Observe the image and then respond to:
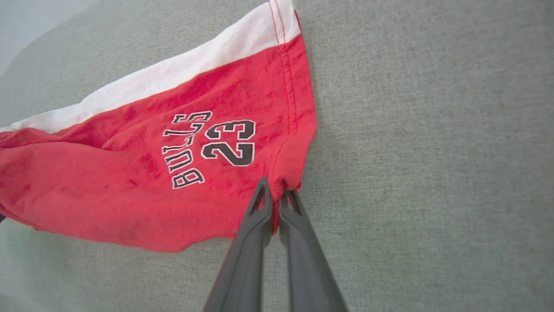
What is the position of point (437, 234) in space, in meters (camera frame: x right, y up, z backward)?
(0.091, -0.045, -0.117)

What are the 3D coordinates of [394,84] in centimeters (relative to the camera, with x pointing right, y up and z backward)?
(7.9, 4.6, -14.1)

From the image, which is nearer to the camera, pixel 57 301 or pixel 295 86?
pixel 295 86

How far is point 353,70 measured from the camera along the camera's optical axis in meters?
0.15

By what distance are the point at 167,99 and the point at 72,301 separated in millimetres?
226

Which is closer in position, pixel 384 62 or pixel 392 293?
pixel 392 293

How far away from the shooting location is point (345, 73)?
0.506 ft

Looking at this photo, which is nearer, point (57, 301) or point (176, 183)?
point (176, 183)

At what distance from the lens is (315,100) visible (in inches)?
6.18

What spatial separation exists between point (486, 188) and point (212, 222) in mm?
156

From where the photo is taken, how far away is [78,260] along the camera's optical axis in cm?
20.1

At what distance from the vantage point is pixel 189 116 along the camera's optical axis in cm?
16.0

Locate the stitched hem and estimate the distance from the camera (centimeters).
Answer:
(291,86), 14.5 centimeters

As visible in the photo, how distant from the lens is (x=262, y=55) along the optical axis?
155mm

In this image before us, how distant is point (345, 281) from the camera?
126 millimetres

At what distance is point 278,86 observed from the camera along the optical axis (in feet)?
0.49

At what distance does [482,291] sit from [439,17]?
0.17 metres

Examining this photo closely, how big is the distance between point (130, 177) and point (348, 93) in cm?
16.9
